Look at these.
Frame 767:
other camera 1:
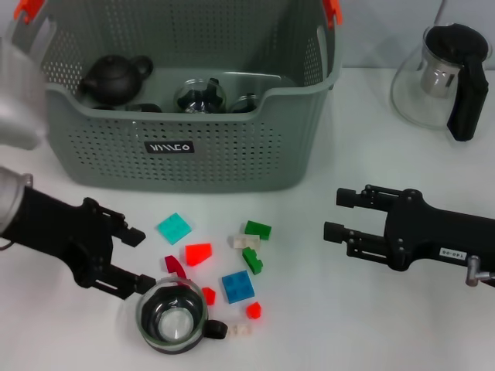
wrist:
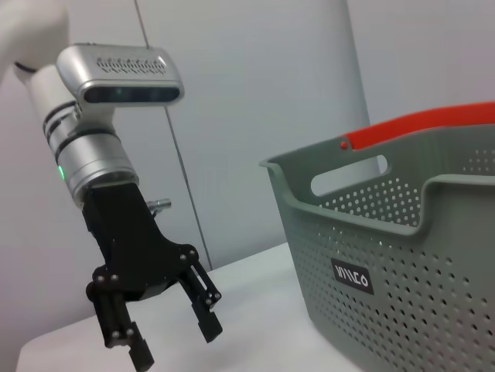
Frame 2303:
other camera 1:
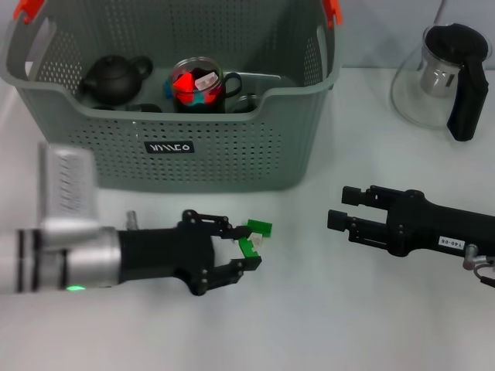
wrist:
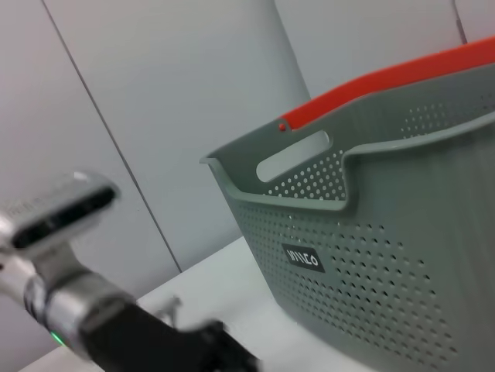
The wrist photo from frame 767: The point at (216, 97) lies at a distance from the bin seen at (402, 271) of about 22.6 inches.
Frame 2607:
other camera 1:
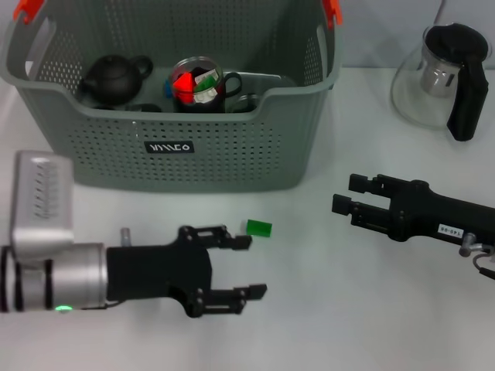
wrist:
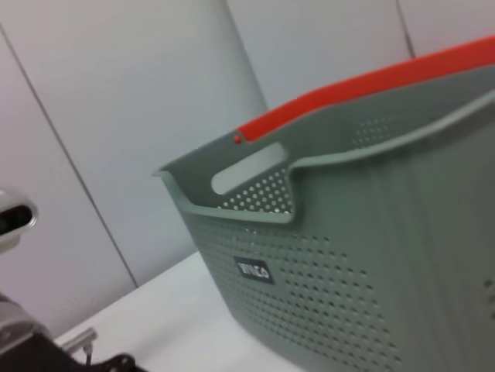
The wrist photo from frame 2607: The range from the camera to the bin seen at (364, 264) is 10.5 inches.
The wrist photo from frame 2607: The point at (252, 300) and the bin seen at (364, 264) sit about 7.2 inches from each other.
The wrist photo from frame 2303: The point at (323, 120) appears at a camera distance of 23.3 inches.
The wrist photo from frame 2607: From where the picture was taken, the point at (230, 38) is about 34.4 inches away.
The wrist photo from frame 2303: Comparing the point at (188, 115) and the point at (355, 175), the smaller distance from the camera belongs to the point at (355, 175).
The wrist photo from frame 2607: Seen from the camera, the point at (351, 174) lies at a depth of 9.3 inches.
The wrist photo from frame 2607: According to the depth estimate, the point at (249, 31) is 31.8 inches from the camera.
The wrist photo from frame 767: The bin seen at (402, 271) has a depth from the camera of 12.7 inches.
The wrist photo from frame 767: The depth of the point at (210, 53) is 31.9 inches.
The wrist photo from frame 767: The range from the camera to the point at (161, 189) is 32.5 inches.
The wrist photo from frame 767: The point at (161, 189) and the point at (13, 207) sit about 9.2 inches from each other.
